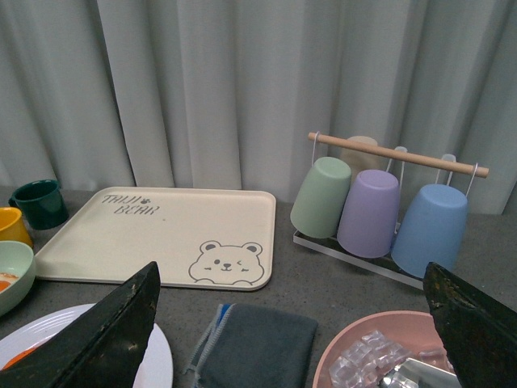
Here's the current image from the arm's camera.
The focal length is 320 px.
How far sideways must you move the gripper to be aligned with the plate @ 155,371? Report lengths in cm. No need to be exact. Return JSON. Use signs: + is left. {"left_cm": 12}
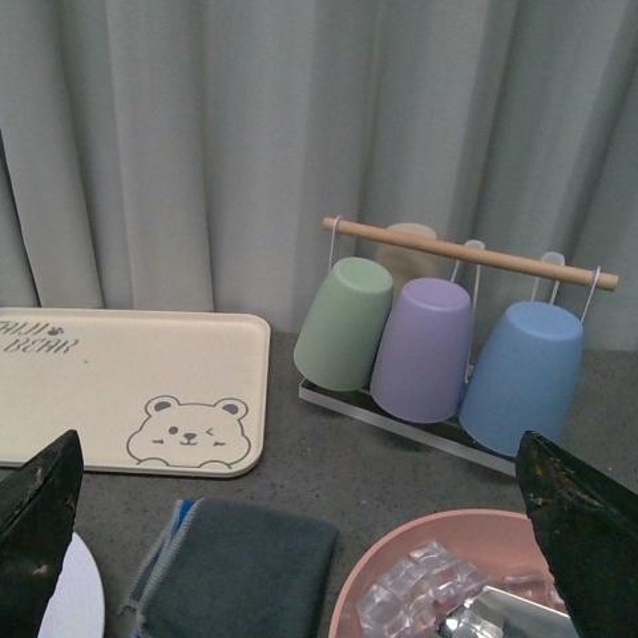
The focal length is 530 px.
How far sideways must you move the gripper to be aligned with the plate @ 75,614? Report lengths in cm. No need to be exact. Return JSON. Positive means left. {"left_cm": 12}
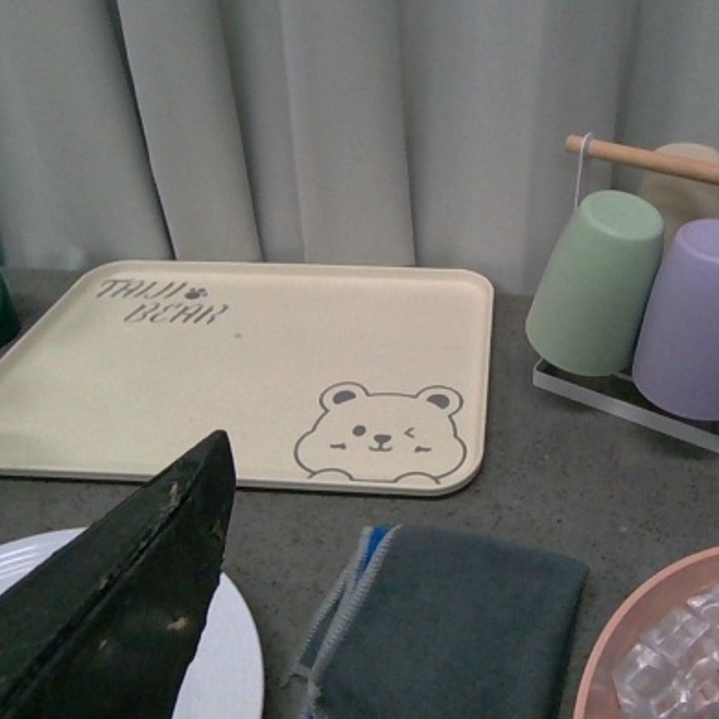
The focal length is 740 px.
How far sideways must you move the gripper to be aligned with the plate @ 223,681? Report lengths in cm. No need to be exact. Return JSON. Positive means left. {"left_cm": 12}
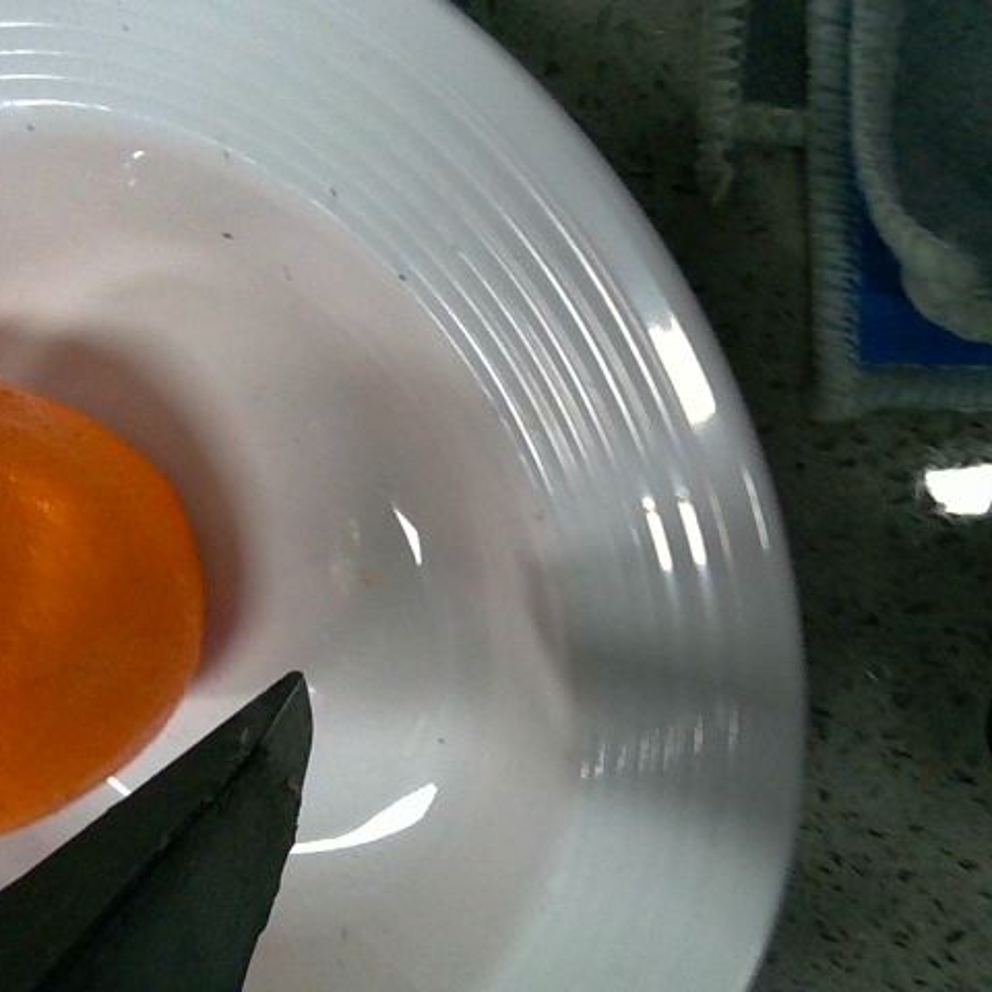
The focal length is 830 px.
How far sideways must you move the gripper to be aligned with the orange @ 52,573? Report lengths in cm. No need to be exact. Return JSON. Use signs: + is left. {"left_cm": 8}
